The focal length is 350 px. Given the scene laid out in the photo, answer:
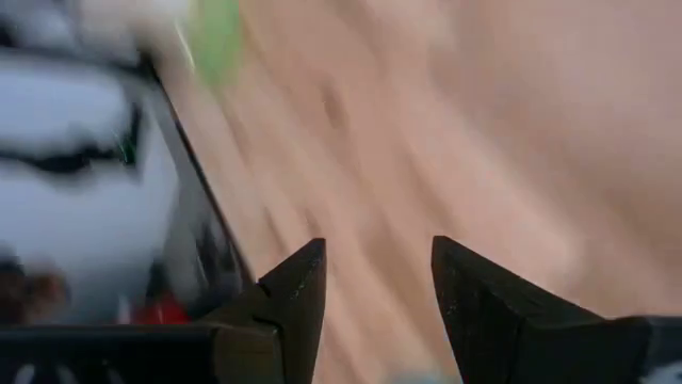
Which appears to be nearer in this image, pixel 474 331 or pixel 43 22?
pixel 474 331

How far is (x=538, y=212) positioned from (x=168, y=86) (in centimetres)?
62.8

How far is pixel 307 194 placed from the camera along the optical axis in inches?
13.37

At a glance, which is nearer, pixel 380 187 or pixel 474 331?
pixel 474 331

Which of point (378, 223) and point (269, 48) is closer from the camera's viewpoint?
point (378, 223)

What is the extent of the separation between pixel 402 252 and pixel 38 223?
74.1cm

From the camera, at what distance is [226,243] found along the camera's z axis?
482mm

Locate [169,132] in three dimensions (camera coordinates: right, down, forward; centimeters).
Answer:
(-32.1, -10.8, 62.2)

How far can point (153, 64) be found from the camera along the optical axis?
2.094ft

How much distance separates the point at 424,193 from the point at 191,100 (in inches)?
17.45

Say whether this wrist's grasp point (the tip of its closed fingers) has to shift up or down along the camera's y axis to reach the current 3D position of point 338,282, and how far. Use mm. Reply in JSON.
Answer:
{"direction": "down", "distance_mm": 63}

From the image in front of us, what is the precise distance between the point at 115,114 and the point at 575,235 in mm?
868

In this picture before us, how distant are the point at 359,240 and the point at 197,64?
0.392 m

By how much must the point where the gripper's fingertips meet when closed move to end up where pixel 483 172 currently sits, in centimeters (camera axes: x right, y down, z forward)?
(7.2, -3.1, 10.1)

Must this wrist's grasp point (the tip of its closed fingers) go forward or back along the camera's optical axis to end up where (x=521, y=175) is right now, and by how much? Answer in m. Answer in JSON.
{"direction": "forward", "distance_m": 0.085}

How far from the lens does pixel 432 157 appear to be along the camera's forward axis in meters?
0.236

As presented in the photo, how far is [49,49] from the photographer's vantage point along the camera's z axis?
0.534m

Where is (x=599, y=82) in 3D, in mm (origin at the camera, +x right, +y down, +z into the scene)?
(121, -53, 165)

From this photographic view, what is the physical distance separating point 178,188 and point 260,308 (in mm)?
621

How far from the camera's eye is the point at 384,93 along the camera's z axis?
0.857 feet

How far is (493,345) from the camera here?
69mm

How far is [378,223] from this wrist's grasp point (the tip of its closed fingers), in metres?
0.167

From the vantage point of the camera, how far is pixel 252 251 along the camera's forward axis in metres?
0.431

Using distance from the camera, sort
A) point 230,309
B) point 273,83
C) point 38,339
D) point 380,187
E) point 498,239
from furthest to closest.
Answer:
1. point 273,83
2. point 380,187
3. point 498,239
4. point 230,309
5. point 38,339

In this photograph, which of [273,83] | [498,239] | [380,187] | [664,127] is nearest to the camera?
[664,127]

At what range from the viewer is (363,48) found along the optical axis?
10.70 inches

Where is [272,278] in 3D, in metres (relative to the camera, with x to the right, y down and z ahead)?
(-0.016, 0.019, 0.075)
